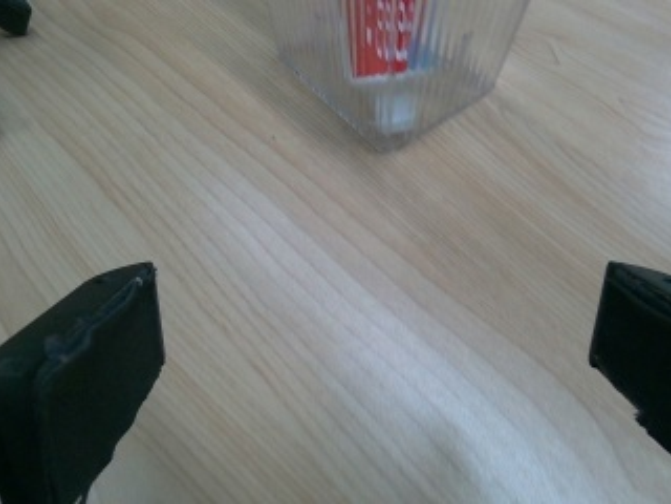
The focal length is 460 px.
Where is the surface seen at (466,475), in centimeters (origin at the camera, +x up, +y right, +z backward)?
(-7.7, 4.5, -15.7)

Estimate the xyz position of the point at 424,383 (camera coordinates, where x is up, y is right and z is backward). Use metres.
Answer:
(-0.050, 0.034, -0.173)

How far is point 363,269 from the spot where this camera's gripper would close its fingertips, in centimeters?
8.4

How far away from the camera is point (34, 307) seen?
0.195 metres

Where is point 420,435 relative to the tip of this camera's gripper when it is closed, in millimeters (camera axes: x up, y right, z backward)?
(-60, 22, -52)

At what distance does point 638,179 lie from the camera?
0.697ft

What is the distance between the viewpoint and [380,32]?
17.0 centimetres

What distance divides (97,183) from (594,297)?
235mm

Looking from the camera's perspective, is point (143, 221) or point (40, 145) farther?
point (40, 145)

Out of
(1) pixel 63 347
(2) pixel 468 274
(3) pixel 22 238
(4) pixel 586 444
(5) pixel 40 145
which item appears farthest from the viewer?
(5) pixel 40 145

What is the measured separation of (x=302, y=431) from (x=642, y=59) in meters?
0.264

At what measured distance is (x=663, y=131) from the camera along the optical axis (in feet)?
0.738

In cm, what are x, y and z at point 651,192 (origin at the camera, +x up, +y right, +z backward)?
(2.8, 14.5, -20.9)

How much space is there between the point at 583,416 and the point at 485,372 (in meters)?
0.037

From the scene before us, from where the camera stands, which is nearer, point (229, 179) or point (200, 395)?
point (200, 395)

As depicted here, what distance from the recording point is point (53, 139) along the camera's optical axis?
0.242 meters

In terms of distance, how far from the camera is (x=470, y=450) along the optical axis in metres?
0.161

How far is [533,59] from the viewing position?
0.253m

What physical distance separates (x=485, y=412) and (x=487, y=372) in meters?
0.015

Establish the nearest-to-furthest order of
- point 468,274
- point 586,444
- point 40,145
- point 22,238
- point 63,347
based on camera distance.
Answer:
point 63,347, point 586,444, point 468,274, point 22,238, point 40,145

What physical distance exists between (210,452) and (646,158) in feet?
0.767

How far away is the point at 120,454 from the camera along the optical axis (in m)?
0.165

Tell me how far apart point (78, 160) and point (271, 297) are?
0.132 meters

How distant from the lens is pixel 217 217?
0.213 metres

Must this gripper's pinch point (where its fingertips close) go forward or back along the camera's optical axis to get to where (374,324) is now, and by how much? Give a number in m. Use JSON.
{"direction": "forward", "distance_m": 0.072}

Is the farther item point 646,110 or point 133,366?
point 646,110

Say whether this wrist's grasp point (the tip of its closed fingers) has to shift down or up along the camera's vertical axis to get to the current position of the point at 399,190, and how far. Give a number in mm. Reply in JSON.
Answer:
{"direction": "up", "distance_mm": 36}
